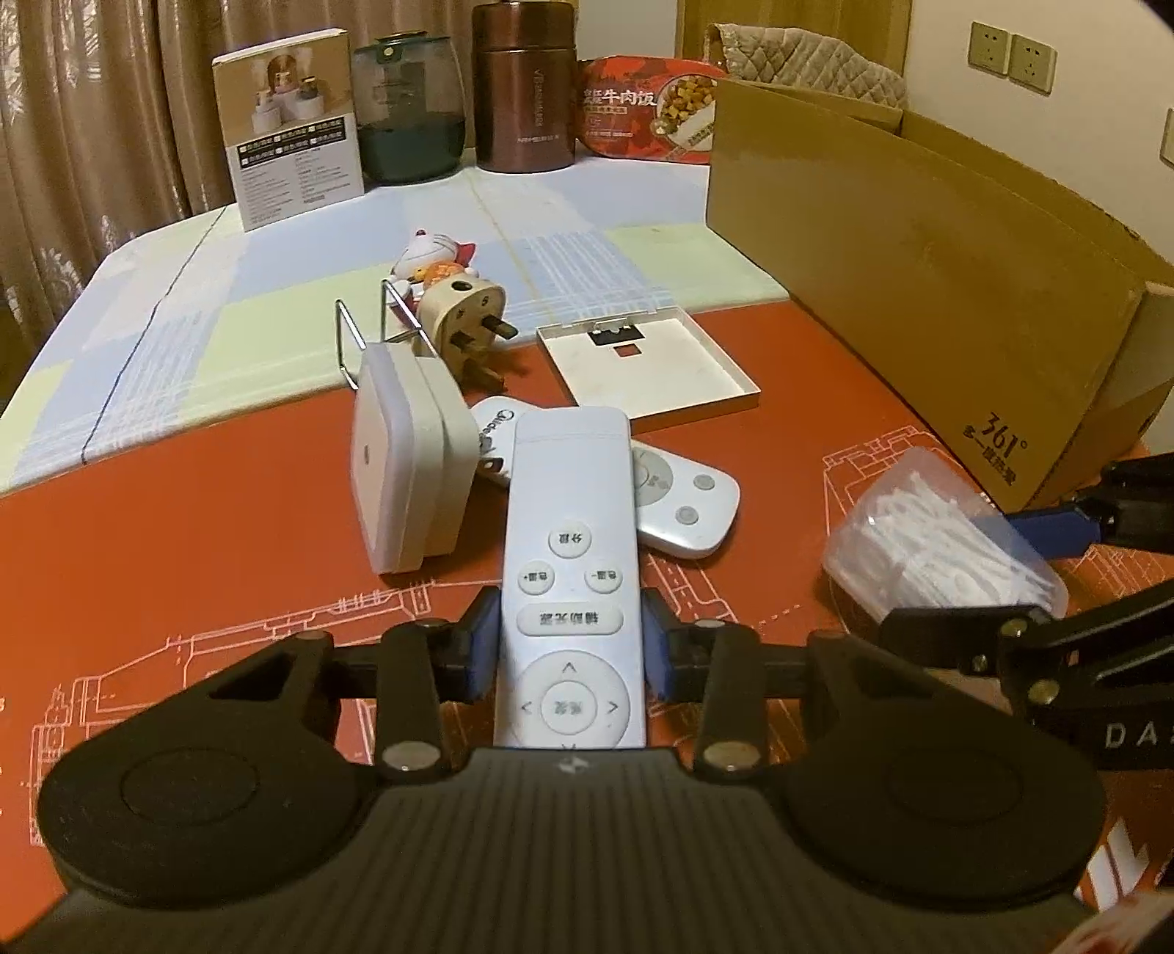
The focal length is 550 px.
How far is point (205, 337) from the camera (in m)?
0.300
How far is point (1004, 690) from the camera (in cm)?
8.8
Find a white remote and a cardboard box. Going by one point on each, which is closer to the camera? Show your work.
White remote: pixel (572, 654), depth ≈ 13.3 cm
Cardboard box: pixel (1004, 306), depth ≈ 17.3 cm
Comparison: 13.3 < 17.3
Answer: white remote
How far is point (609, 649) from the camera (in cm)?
13.4
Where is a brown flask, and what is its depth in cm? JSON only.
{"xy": [523, 44], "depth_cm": 42.2}
